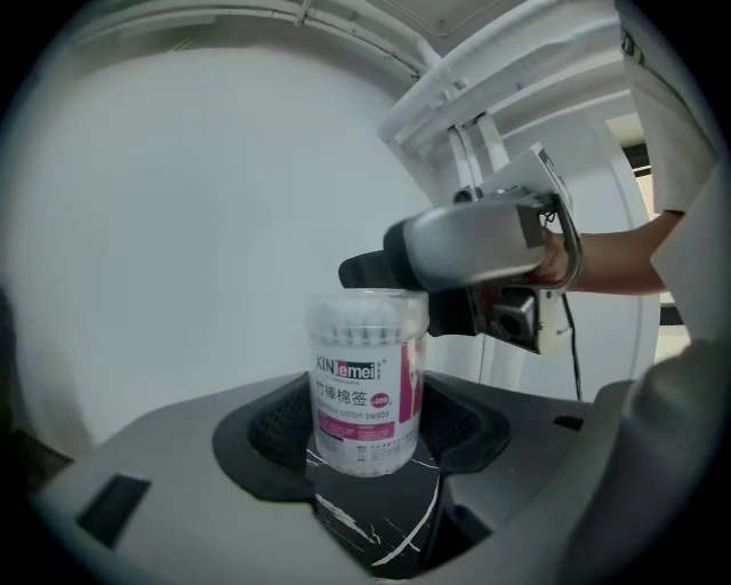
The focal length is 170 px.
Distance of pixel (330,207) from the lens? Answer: By my estimate, pixel (330,207) is 73.6 centimetres from the camera.
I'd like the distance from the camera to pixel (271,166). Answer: The photo places pixel (271,166) at a depth of 59.2 centimetres.
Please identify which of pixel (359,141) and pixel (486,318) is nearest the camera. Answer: Of the two, pixel (359,141) and pixel (486,318), the one nearest the camera is pixel (486,318).
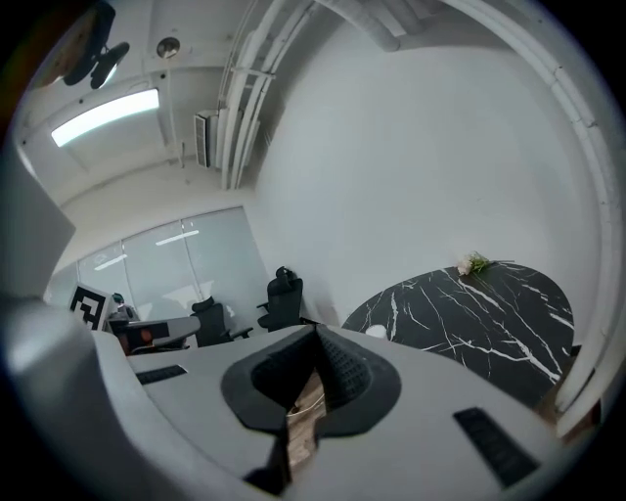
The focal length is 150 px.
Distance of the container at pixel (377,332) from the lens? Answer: By my estimate, the container at pixel (377,332) is 39.5 centimetres from the camera.
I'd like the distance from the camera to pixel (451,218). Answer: The photo places pixel (451,218) at a depth of 61.3 centimetres.
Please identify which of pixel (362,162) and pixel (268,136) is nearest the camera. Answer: Of the two, pixel (362,162) and pixel (268,136), the one nearest the camera is pixel (362,162).
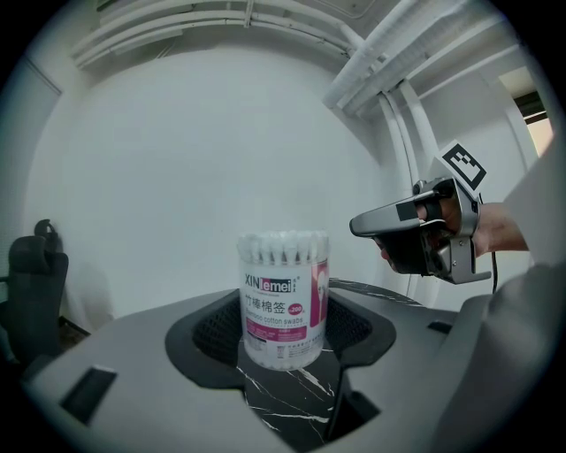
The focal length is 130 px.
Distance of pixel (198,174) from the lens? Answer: By my estimate, pixel (198,174) is 62.6 centimetres from the camera.
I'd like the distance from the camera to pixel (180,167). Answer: The photo places pixel (180,167) at a depth of 59.6 centimetres.
